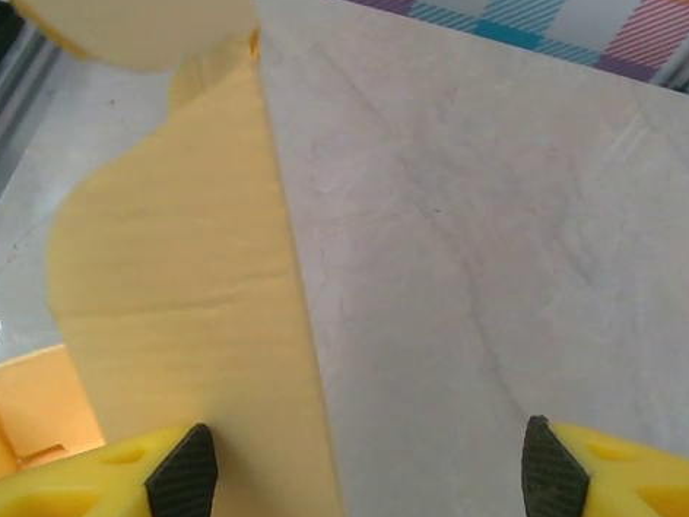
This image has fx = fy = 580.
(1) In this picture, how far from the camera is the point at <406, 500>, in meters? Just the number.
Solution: 0.355
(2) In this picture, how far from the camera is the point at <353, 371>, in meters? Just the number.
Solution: 0.393
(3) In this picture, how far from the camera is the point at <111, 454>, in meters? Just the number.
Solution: 0.081
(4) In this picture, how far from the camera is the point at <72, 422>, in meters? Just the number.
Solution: 0.225
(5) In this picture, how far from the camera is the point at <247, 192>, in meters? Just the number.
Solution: 0.077
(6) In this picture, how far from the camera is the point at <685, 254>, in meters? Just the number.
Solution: 0.538
